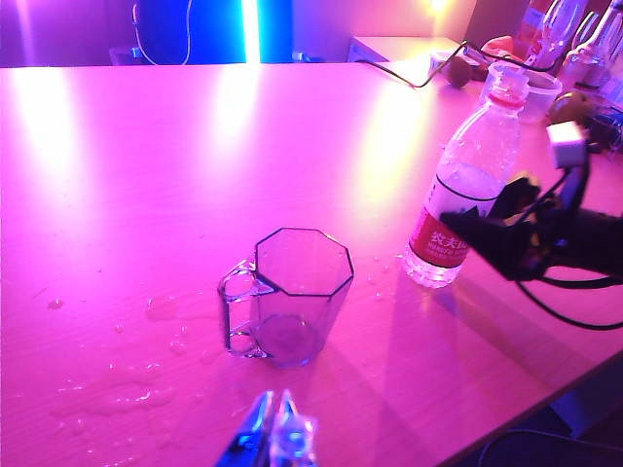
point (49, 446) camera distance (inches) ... 12.2
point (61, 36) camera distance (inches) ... 49.6
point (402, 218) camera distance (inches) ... 23.7
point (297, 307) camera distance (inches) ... 13.0
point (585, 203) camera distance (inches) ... 28.5
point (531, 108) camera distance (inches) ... 37.1
